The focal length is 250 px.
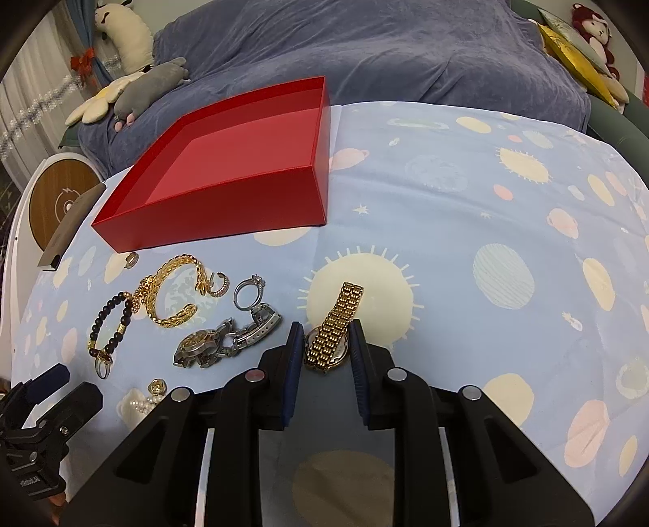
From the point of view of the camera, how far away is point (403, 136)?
22.3cm

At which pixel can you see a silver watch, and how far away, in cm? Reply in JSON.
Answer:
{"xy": [227, 340], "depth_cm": 13.6}

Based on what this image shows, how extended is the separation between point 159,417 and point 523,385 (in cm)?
16.0

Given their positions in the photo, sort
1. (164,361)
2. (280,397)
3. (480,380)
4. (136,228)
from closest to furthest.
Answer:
(280,397), (480,380), (164,361), (136,228)

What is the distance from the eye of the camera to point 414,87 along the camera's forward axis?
1.832 ft

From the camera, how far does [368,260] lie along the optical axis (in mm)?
151

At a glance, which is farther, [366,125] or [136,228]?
[366,125]

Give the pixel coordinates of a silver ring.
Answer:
[248,292]

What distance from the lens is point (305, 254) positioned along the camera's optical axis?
16.3cm

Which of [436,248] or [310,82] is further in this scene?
[310,82]

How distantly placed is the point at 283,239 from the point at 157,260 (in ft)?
0.40

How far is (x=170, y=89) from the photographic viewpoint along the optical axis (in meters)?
0.79

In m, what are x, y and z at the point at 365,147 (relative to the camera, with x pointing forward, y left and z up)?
(0.220, -0.039, 0.111)

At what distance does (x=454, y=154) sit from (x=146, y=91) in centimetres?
123.0

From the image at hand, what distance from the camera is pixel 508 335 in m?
0.11

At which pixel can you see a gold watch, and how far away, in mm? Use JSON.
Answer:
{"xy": [334, 330], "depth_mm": 125}

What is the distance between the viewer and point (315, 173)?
0.449ft

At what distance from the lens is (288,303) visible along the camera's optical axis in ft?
0.47

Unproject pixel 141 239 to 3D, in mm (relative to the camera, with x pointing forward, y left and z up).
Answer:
(187, 171, 22)

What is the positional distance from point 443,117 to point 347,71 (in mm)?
491
